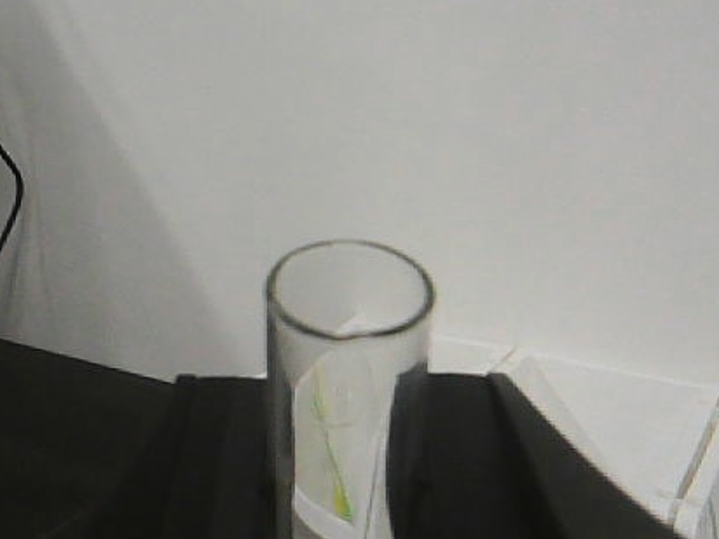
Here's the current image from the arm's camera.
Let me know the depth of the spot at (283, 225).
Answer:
The spot at (283, 225) sits about 0.854 metres away.
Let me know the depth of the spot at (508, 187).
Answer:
The spot at (508, 187) sits about 0.723 metres away.
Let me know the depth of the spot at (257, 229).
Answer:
The spot at (257, 229) sits about 0.872 metres away.
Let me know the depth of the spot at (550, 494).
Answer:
The spot at (550, 494) sits about 0.089 metres away.
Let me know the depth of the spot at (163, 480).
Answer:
The spot at (163, 480) sits about 0.098 metres away.
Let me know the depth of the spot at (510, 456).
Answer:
The spot at (510, 456) sits about 0.101 metres away.
